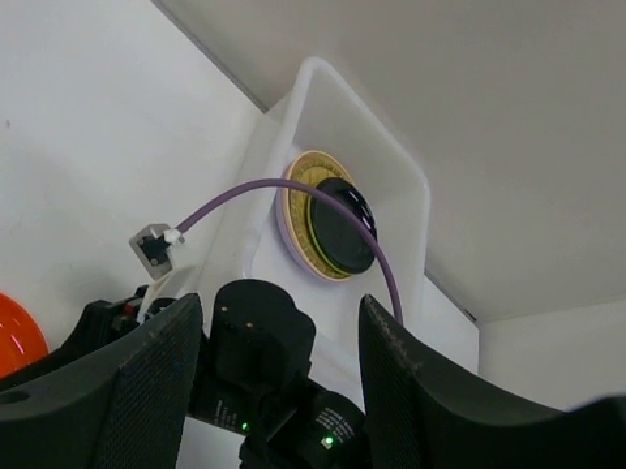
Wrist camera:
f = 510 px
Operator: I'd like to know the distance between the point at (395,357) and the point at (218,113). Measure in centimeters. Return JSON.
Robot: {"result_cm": 64.8}
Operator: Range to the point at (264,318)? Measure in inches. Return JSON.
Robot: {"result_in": 13.2}
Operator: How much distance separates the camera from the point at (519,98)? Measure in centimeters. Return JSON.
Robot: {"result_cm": 69.8}
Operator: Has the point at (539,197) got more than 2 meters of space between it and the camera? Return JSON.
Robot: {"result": false}
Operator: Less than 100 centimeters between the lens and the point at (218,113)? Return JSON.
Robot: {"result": true}
